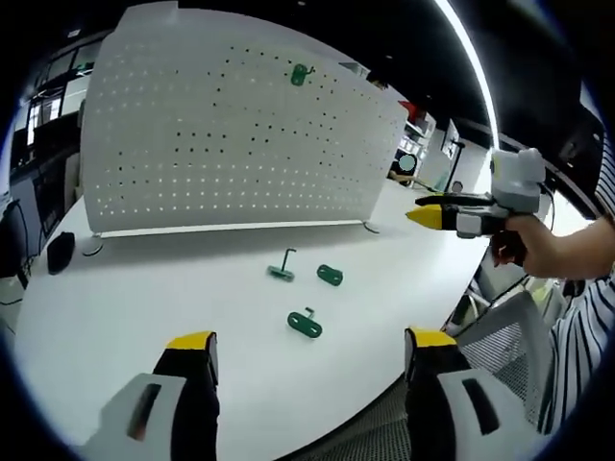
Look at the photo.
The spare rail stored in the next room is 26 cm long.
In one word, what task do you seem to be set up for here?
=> Hanging
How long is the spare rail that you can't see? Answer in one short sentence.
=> The spare rail is 26 cm long.
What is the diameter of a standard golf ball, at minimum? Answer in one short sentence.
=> A standard golf ball is at least 42.67 mm in diameter.
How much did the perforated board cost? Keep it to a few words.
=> Can't tell from the photo.
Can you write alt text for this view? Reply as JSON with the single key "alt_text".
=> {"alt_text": "Wide-angle view past a gripper's yellow-tipped fingers to small green parts on a white table, with a white perforated board behind and a person's hand holding another gripper at the right."}
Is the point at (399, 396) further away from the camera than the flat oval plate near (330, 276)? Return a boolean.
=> false
